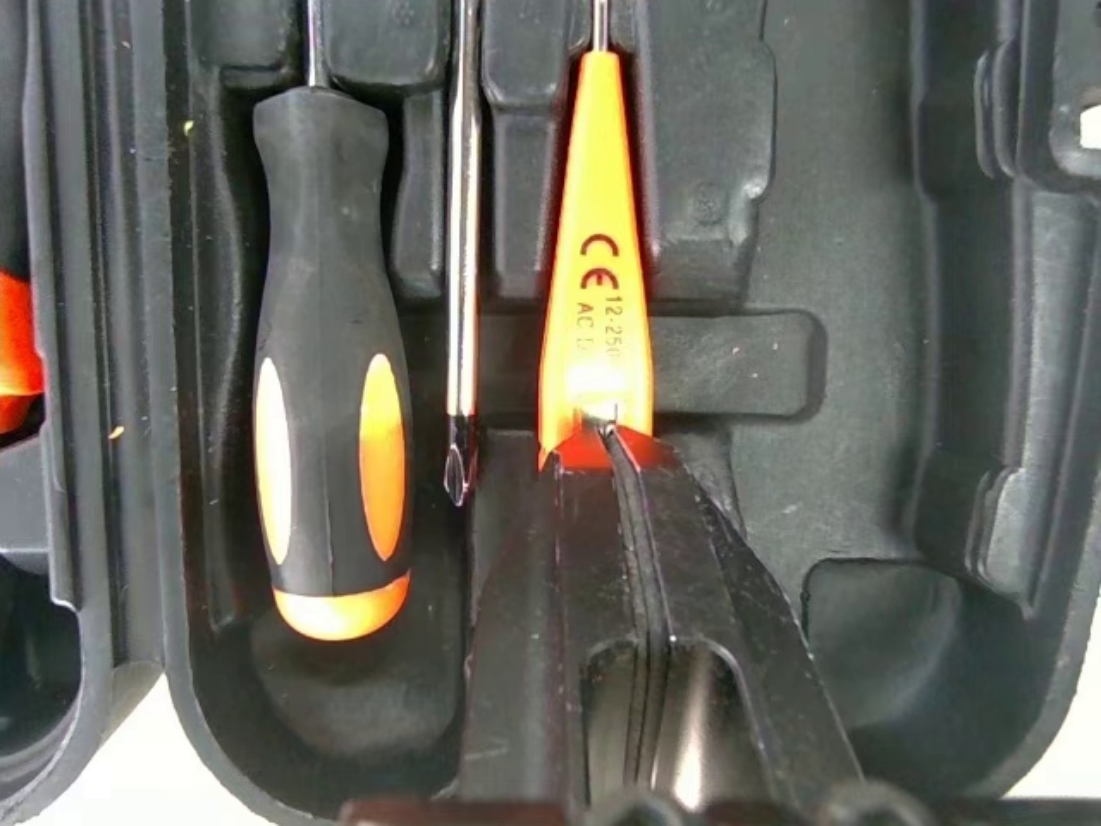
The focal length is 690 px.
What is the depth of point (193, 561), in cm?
9.9
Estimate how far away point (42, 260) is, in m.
0.09
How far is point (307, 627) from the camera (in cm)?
10.0
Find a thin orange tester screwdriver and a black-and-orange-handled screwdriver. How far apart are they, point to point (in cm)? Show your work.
Thin orange tester screwdriver: at (597, 365), depth ≈ 9.9 cm
Black-and-orange-handled screwdriver: at (334, 451), depth ≈ 9.7 cm
Difference across the image ≈ 3.9 cm
Depth difference = 9.9 − 9.7 = 0.2 cm
Straight-line distance = √(difference across the image² + depth difference²) = √(3.9² + 0.2²) = 3.9 cm
